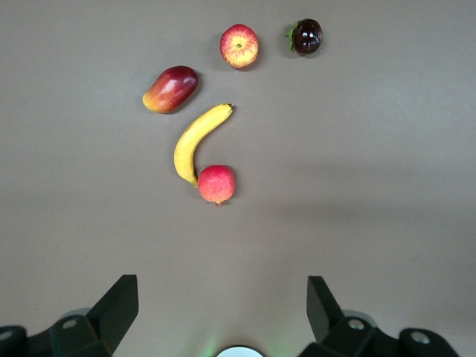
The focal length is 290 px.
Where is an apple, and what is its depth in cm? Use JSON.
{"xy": [239, 41], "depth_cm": 52.6}
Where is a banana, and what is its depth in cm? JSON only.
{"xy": [212, 118], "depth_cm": 58.2}
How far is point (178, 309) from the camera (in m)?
0.71
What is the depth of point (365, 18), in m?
0.57
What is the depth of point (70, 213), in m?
0.68
